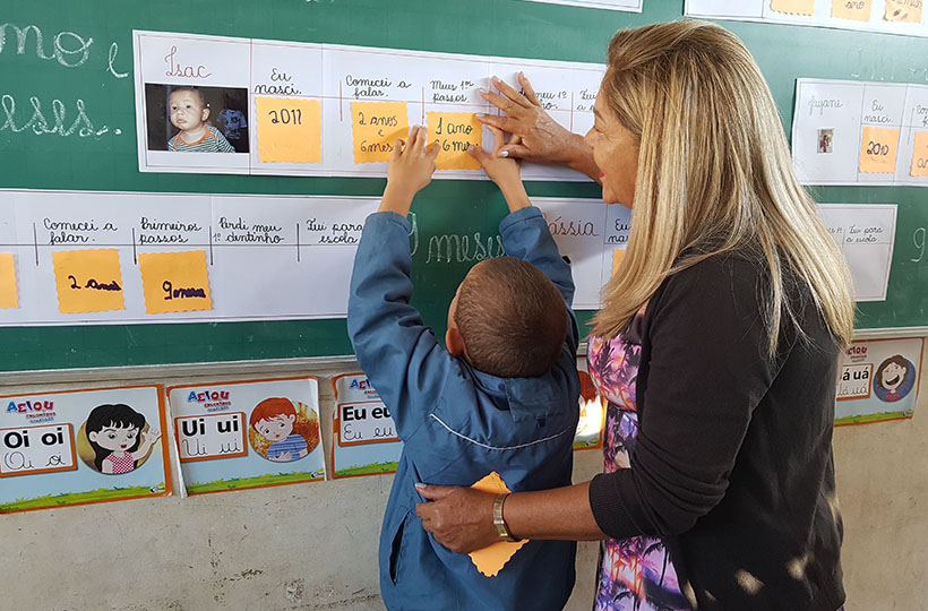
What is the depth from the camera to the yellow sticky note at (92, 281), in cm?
130.3
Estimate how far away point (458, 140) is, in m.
1.445
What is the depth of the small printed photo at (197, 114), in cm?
129.7
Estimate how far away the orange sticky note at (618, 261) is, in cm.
160.7
